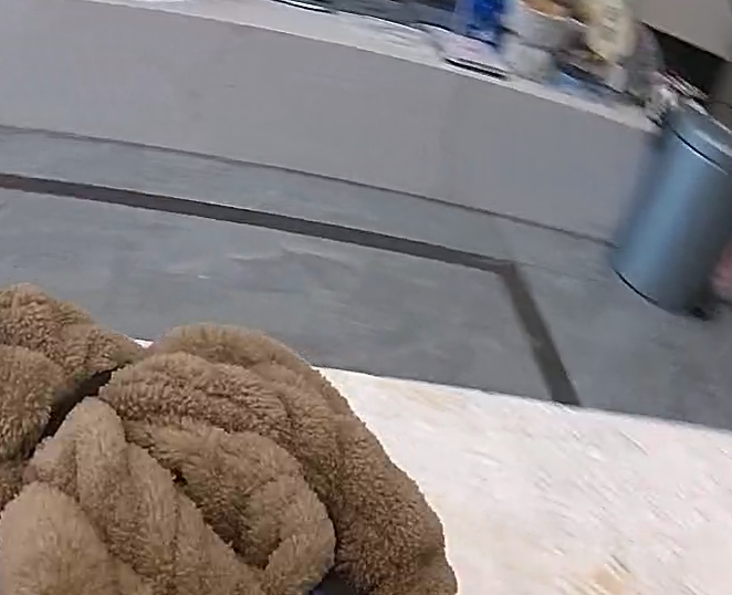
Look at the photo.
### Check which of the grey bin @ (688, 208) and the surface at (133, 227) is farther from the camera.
the grey bin @ (688, 208)

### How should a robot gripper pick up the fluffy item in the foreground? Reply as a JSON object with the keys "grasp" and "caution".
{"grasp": "pinch a raised fold and lift slowly", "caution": "the soft fabric may unfold or drag as it is lifted"}

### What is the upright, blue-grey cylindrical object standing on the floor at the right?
It is a trash bin.

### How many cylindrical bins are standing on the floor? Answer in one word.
One

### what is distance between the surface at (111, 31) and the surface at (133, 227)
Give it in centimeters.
about 44 cm

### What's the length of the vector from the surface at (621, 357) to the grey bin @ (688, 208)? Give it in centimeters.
about 40 cm

